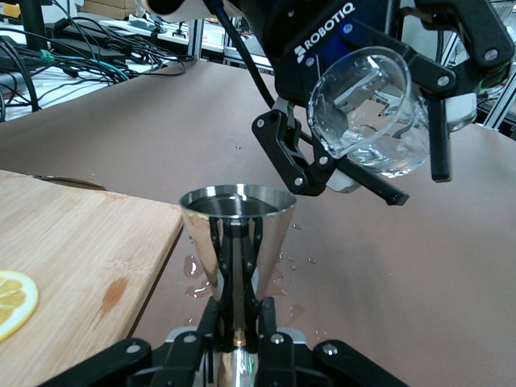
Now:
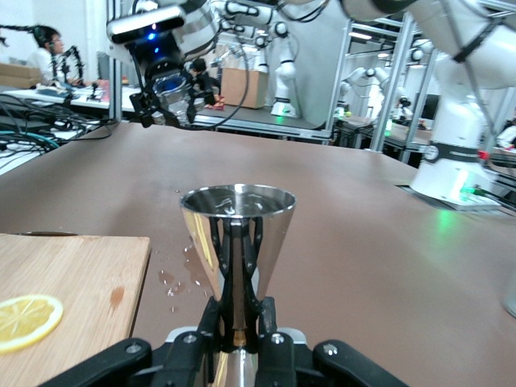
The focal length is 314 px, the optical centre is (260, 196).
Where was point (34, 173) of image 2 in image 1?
[91, 106]
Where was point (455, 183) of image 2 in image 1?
out of view
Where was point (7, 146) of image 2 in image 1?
[79, 73]
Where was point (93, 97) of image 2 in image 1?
[178, 32]
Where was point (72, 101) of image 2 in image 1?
[158, 35]
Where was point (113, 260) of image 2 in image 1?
[129, 234]
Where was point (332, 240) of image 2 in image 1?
[426, 249]
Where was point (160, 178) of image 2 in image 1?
[222, 129]
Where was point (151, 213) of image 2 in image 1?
[201, 171]
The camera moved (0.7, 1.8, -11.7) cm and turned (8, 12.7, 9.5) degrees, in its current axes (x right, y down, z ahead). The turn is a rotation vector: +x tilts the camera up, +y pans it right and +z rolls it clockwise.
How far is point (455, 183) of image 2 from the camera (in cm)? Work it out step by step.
In image 1: out of view, so can't triangulate
Depth ≈ 79.5 cm
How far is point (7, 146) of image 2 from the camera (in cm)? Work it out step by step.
In image 1: (79, 73)
Lens distortion: small
Without the rotation = (79, 73) rotated by (-8, -12.7, -9.5) degrees = (-36, 145)
Shift in x = -36 - 7 = -43 px
Pixels from centre = -36 - 260 = -296 px
Depth = (focal length × move right - pixels from centre × move ahead) / shift = (314 × 0.7 - (-296) × (-11.7)) / (-43) = (219.8 - 3463.2) / (-43) = -3243.4 / (-43) = 75.4 cm
